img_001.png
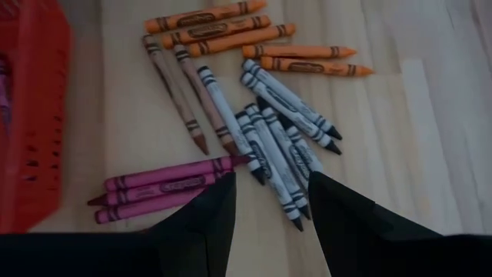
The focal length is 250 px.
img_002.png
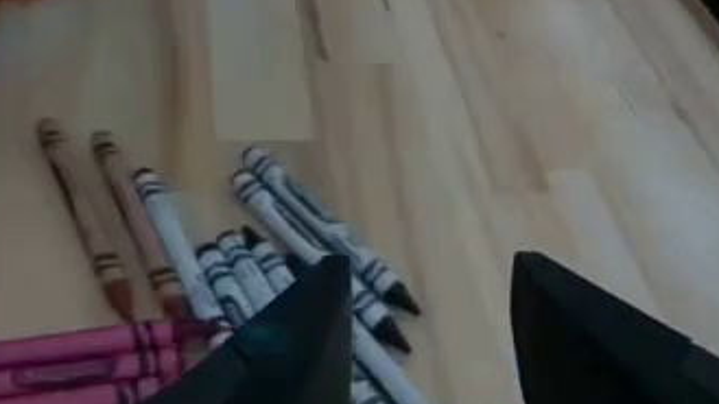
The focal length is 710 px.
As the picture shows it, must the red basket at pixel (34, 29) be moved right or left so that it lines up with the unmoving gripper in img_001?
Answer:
Right.
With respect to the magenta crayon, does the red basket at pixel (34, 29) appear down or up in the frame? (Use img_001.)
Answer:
Up.
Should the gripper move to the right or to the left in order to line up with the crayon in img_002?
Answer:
Left.
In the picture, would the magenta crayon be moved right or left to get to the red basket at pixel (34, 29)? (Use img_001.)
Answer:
Left.
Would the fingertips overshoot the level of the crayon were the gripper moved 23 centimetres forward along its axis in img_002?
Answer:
Yes.
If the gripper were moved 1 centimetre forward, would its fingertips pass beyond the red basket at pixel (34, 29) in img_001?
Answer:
No.
